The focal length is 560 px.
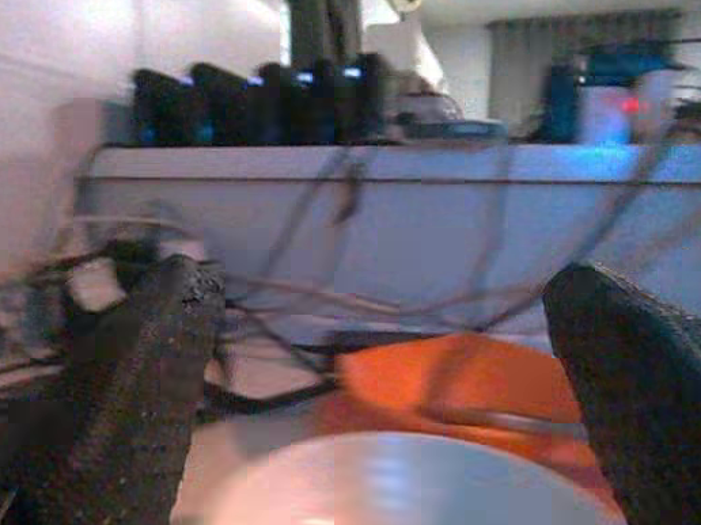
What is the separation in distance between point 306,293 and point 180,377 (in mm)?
545

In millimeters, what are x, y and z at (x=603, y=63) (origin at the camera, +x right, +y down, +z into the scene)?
(261, -206, 565)

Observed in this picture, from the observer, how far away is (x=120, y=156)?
0.667 m

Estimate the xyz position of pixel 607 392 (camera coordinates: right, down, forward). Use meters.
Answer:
(0.038, 0.019, 0.082)

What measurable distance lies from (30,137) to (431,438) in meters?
0.579

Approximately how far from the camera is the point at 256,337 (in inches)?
24.71

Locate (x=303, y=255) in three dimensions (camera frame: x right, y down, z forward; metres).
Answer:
(-0.053, -0.007, 0.624)

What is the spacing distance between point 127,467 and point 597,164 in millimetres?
531

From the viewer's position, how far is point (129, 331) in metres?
0.074

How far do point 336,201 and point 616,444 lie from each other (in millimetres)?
534

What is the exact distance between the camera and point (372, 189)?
1.930 ft

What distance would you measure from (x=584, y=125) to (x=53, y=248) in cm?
62.8

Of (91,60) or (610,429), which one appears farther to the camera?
(91,60)

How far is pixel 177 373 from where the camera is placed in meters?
0.081

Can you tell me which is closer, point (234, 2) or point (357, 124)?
point (357, 124)

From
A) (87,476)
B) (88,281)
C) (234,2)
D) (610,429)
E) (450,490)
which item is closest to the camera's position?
(87,476)

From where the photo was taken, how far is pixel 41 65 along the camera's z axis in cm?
63.0

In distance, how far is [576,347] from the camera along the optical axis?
93 millimetres

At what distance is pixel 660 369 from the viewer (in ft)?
0.234

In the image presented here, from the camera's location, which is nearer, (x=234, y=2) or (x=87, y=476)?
(x=87, y=476)

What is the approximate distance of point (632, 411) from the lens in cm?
7.6

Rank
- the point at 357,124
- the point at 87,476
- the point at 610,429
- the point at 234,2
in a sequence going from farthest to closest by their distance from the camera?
the point at 234,2, the point at 357,124, the point at 610,429, the point at 87,476

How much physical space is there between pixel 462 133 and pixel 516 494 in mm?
343
